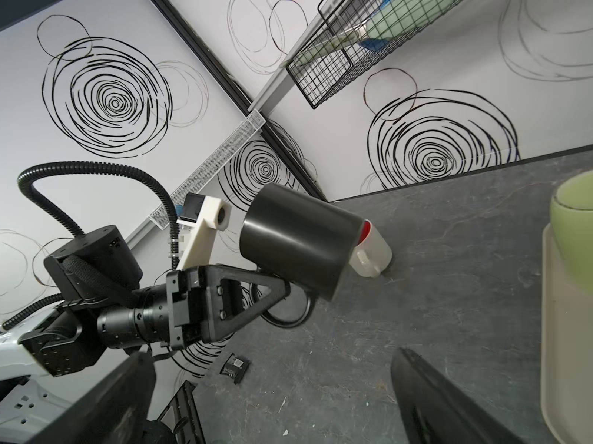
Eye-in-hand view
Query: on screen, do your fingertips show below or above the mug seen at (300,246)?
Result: Below
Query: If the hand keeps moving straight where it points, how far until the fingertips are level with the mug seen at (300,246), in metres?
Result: 0.122 m
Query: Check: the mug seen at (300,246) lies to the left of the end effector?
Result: No
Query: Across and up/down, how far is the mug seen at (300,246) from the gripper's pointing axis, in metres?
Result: 0.022 m to the right; 0.027 m down
